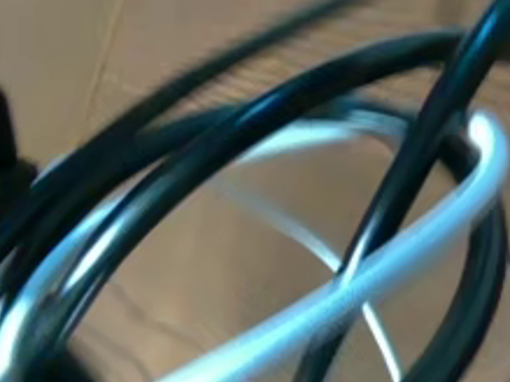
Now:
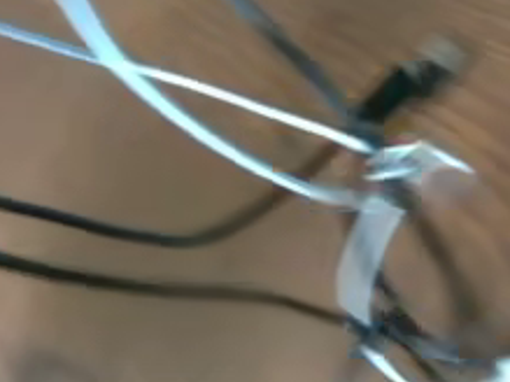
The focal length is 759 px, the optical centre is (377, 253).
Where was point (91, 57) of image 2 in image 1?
hidden
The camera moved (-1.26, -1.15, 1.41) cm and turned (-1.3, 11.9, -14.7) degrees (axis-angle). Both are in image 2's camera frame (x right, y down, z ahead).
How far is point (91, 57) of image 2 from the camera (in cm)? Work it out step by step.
Match in image 1: hidden, so can't triangulate
Depth ≈ 58.4 cm
